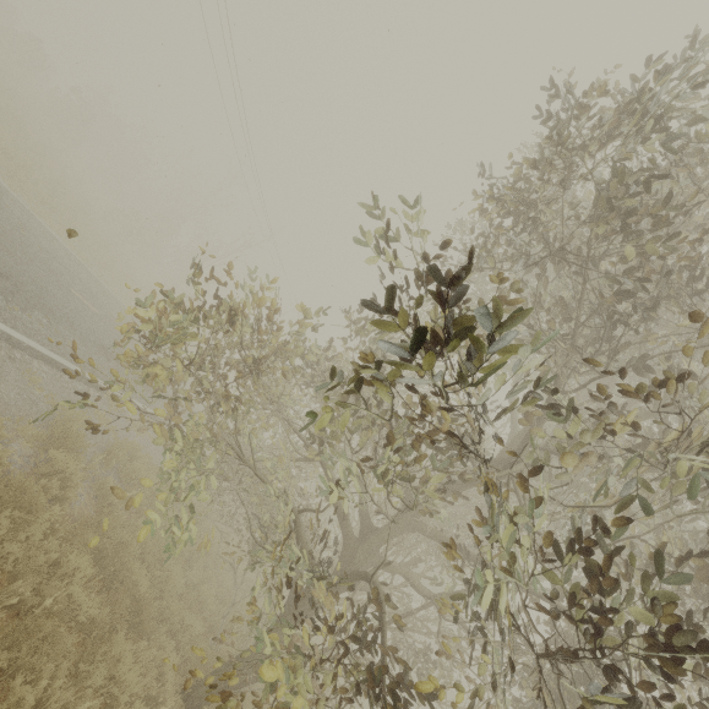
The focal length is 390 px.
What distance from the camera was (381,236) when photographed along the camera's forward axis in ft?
11.7

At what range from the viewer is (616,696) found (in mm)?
2177

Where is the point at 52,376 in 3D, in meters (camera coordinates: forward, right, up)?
(8.34, -6.63, -0.48)

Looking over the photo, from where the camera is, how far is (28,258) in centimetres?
993

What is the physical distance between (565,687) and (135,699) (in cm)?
630

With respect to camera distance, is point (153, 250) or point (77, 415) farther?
point (153, 250)

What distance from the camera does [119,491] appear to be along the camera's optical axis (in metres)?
3.84

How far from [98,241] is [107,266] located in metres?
4.07

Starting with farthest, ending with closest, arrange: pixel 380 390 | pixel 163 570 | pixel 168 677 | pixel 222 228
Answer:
pixel 222 228, pixel 163 570, pixel 168 677, pixel 380 390

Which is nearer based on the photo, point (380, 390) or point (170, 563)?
point (380, 390)

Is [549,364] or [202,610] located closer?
[549,364]

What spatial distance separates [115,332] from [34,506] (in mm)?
10301

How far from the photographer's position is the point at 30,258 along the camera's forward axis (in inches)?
394

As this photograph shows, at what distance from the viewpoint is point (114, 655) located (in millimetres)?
5284

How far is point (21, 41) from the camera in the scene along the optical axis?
1044 inches

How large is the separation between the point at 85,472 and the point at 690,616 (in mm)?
8743

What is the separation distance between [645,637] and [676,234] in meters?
3.39

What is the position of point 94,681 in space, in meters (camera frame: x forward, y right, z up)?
(4.85, -3.29, -4.14)

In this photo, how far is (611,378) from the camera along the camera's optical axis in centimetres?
883

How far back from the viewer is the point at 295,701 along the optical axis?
330 cm

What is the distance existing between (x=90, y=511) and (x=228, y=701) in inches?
203

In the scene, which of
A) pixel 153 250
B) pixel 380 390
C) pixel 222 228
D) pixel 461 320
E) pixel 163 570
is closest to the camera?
pixel 461 320

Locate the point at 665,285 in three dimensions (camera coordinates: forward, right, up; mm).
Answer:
(3962, 3047, 676)
